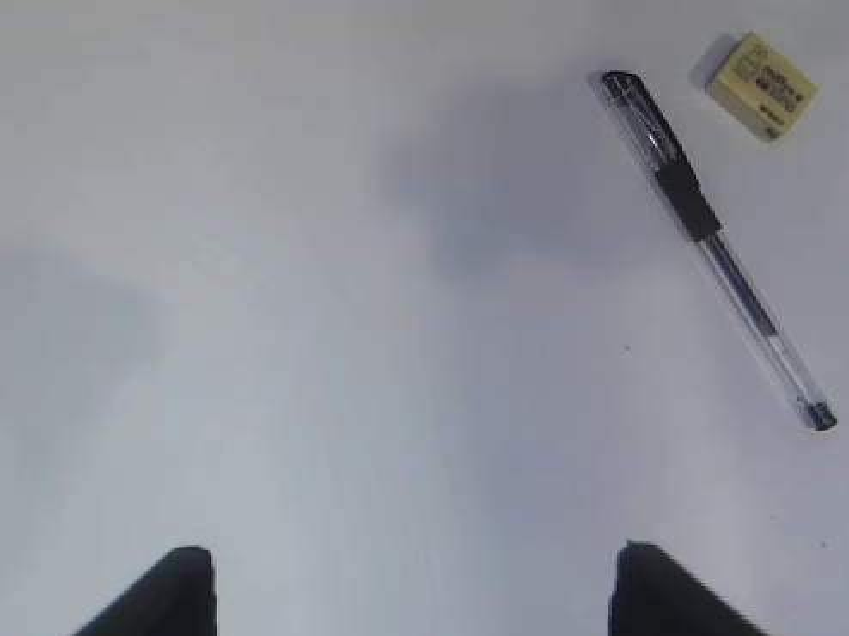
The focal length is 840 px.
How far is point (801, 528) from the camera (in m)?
0.32
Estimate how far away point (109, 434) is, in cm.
29.4
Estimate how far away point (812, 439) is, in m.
0.32
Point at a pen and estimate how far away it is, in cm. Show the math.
Position in the image: (648, 133)
Edges: (612, 73), (830, 427)
Apparent size = √((830 − 612)² + (427 − 73)²) = 416 px
Actual size ≈ 15.0 cm
Depth = focal length × actual size / apparent size = 840 × 15.0 / 416 = 30.3 cm
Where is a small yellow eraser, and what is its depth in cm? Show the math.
Position in the image: (760, 86)
Edges: (727, 60), (797, 118)
Apparent size = √((797 − 727)² + (118 − 60)²) = 91 px
Actual size ≈ 3.2 cm
Depth = focal length × actual size / apparent size = 840 × 3.2 / 91 = 29.5 cm
